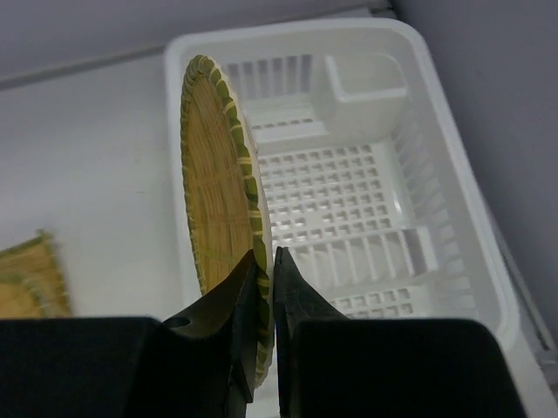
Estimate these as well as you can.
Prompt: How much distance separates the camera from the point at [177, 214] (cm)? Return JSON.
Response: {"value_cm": 35.0}

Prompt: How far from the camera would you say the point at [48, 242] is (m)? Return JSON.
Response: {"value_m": 0.462}

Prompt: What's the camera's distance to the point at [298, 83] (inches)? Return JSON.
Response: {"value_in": 18.8}

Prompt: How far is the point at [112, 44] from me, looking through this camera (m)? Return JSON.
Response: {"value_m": 0.573}

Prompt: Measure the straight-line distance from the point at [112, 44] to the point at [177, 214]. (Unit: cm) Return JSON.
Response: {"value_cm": 40.2}

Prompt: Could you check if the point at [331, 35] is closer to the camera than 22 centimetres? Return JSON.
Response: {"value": false}

